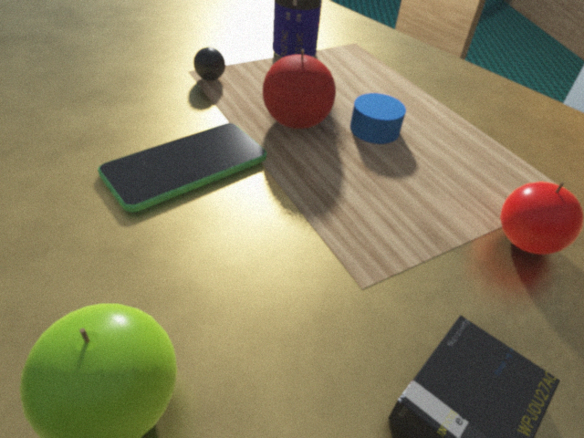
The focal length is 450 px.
(1) What's the distance from my viewpoint to the cylinder near x=377, y=118, in inches?
Solution: Close to 19.1 in.
(2) Quick one: depth of the ball near x=209, y=63, in inches?
Solution: About 21.7 in from the camera.
(3) How far away does the phone near x=180, y=166 sit from the point where this was shot, in inches?
Solution: Looks like 17.2 in.
(4) From the camera, how far is the point at x=119, y=347, in inches?
Solution: Roughly 9.1 in.
(5) Give the depth of the point at x=130, y=176 relative to the camera. Report lengths in inches.
Solution: Estimated at 16.6 in.
(6) From the camera's point of view, which is nearer: the box near x=474, y=390 or the point at x=216, y=67?
Solution: The box near x=474, y=390.
(7) What depth would a depth sensor at the camera report for the point at x=136, y=149, in inches?
Solution: Maybe 18.4 in.
